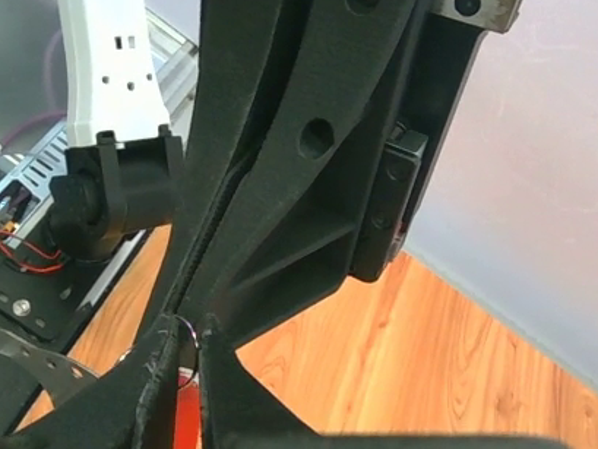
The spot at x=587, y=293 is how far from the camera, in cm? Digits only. 80.8
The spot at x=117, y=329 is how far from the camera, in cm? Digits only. 51.6
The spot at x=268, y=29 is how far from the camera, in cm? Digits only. 14.6
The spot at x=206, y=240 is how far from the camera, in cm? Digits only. 15.7
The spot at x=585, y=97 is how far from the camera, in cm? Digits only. 65.2
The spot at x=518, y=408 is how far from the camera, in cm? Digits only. 73.5
